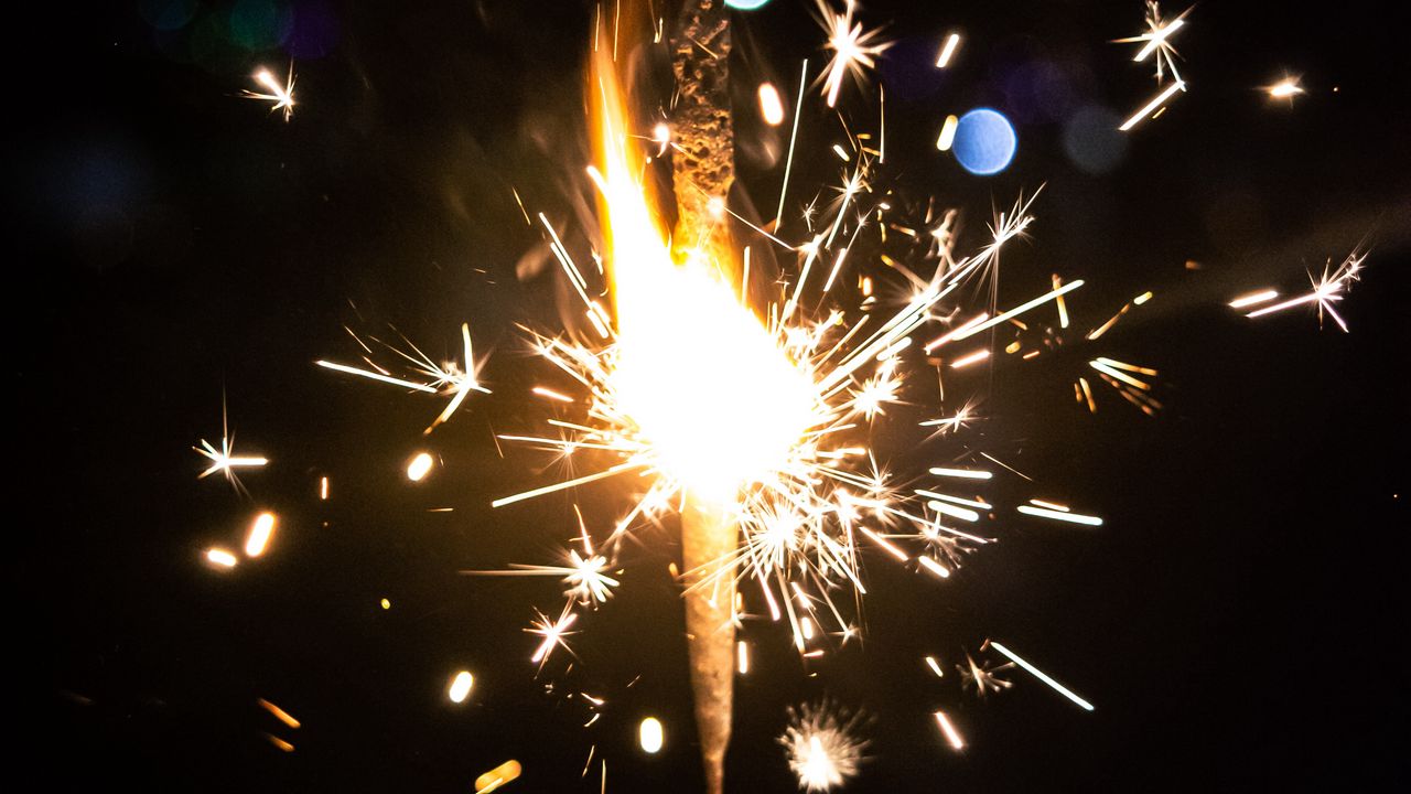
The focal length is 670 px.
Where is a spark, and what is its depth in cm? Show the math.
Pixel: (431, 375)
Endpoints: (313, 362), (488, 390)
Size in the image = √((488 - 313)² + (390 - 362)²) = 177 px
True size ≈ 1.1 cm
Depth = focal length × true size / size in the image = 670 × 1.1 / 177 = 4.2 cm
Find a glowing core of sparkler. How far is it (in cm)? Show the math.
Pixel: (689, 350)
Endpoints: (600, 74), (752, 481)
Size in the image = √((752 - 600)² + (481 - 74)²) = 434 px
True size ≈ 2.5 cm
Depth = focal length × true size / size in the image = 670 × 2.5 / 434 = 3.9 cm
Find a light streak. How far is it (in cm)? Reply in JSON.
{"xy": [1042, 676], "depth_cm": 4.3}
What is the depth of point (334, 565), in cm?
4.1
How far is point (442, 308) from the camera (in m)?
0.039
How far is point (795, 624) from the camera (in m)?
0.043
